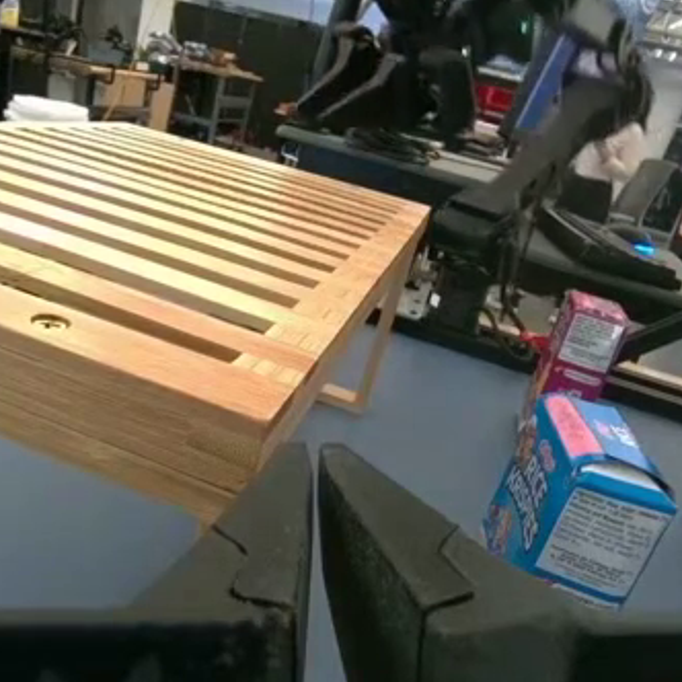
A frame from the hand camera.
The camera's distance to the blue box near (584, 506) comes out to 24.8 centimetres.
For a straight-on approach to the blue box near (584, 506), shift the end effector 11.3 centimetres right and 8.3 centimetres down.
